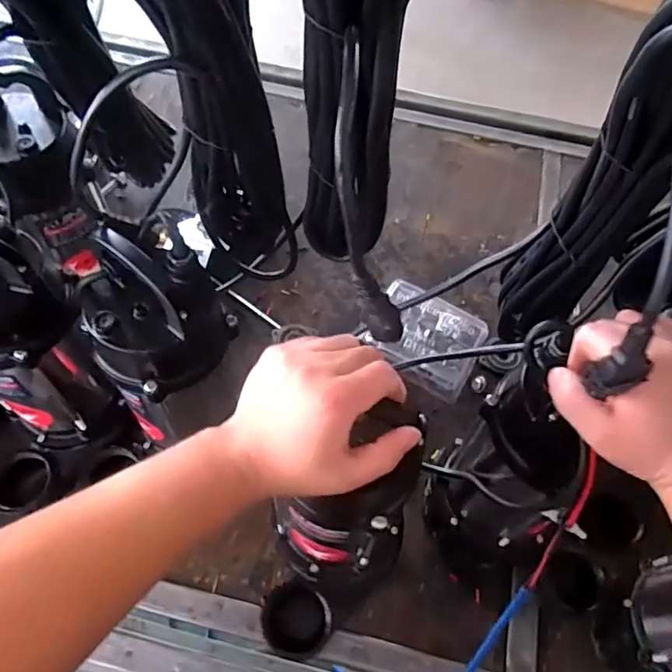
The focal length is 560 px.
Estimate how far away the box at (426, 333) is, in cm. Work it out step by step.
Endpoints: (386, 290), (485, 342)
Actual size ≈ 17.1 cm
Size in the image = √((485 − 386)² + (342 − 290)²) = 112 px
Distance from the camera = focal length × actual size ÷ size in the image = 560 × 17.1 ÷ 112 = 85.5 cm
